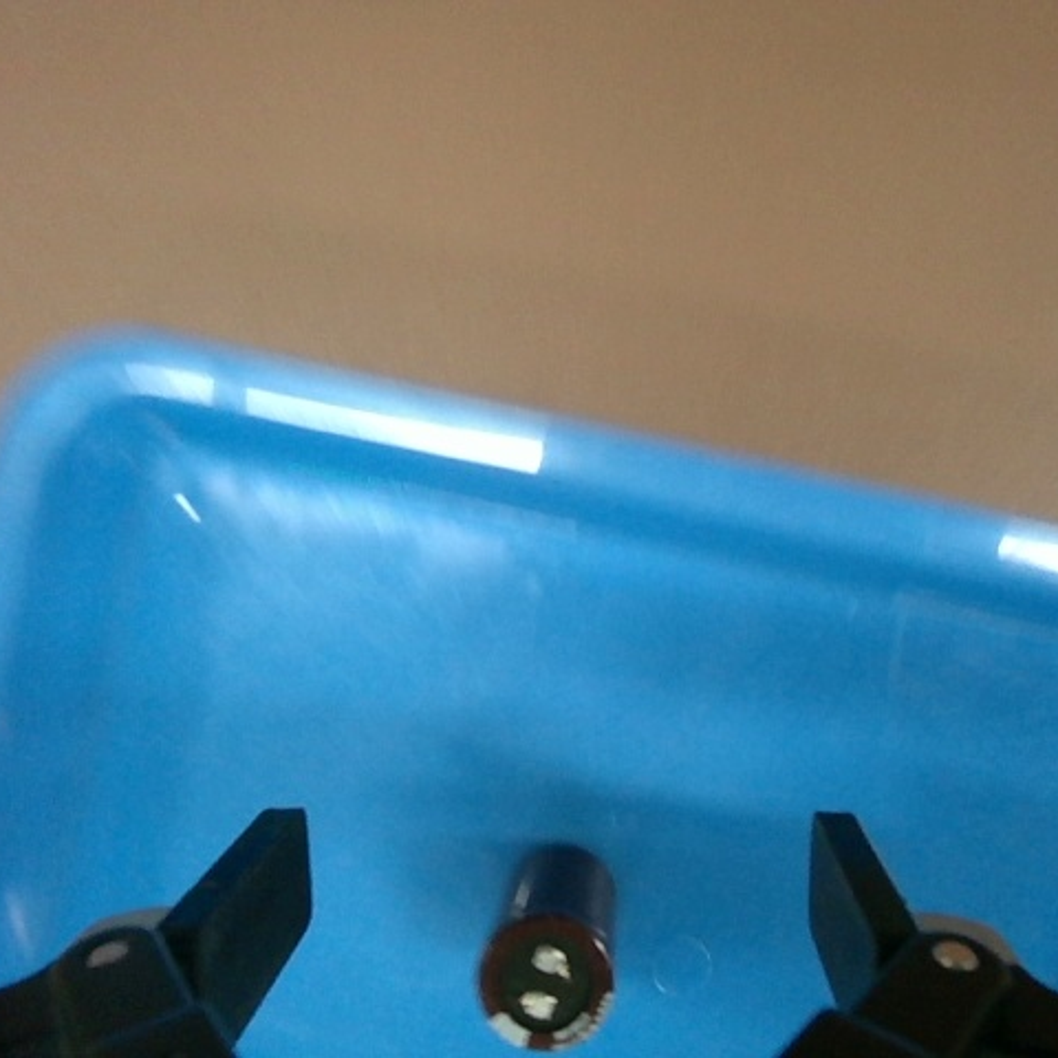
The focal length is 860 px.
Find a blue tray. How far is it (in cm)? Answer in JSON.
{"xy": [457, 627], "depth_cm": 22.0}
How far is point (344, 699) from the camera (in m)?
0.222
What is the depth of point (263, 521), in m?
0.221
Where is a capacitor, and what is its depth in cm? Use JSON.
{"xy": [545, 970], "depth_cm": 15.9}
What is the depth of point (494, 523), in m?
0.220
